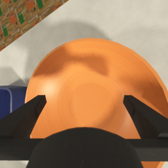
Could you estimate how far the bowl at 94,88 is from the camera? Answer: Somewhere near 16.1 cm.
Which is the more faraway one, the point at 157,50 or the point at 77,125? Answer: The point at 77,125 is further away.
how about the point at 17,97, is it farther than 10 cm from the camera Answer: Yes
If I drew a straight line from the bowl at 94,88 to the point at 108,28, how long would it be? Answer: I'd say 9.8 cm.
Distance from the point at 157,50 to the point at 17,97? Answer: Roughly 23.9 cm in a straight line.
